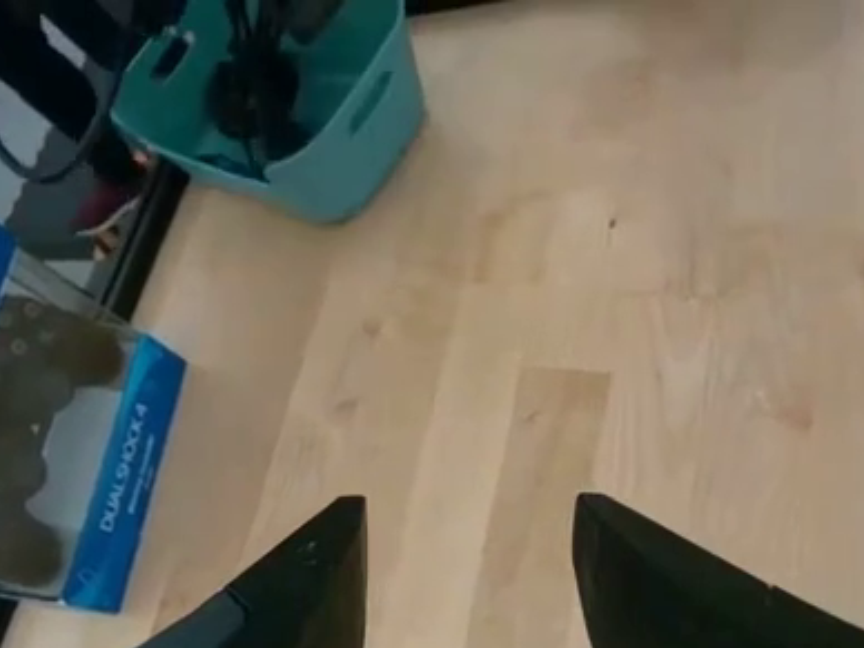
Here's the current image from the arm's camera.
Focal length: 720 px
Horizontally, the teal bin at pixel <359, 110> is offset from the gripper to the left.
The approach depth from the fingertips to the teal bin at pixel <359, 110> is about 35.7 centimeters.
